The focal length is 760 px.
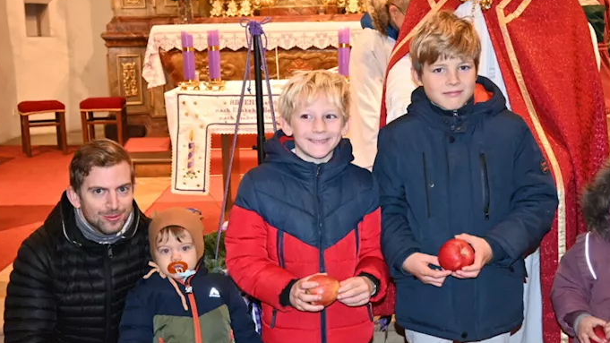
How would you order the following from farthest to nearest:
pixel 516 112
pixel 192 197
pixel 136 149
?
1. pixel 136 149
2. pixel 192 197
3. pixel 516 112

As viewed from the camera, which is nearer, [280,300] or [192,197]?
[280,300]

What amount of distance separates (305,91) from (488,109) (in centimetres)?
57

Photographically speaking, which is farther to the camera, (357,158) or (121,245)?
(357,158)

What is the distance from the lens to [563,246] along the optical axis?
110 inches

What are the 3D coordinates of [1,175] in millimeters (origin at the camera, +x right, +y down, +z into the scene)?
(-3210, 39, 8115)

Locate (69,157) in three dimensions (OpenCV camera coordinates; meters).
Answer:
(-2.77, -0.17, 9.03)

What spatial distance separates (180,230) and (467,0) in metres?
1.43

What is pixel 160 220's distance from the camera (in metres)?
2.40

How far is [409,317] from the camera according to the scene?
2429 millimetres

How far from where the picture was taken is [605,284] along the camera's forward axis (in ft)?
7.76

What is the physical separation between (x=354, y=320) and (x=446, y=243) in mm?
436

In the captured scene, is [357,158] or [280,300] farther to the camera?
[357,158]

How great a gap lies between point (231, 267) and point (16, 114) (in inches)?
375

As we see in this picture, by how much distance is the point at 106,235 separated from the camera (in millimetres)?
2499

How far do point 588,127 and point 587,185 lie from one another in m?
0.47

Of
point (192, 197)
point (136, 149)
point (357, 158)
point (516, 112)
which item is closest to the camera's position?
point (516, 112)

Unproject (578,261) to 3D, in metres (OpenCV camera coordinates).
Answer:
(0.88, 0.29, 2.42)

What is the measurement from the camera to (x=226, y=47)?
8225 millimetres

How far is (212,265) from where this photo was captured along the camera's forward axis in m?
3.10

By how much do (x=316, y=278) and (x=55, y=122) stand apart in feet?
25.8

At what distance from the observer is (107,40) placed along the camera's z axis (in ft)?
33.3

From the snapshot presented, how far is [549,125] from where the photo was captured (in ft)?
9.22
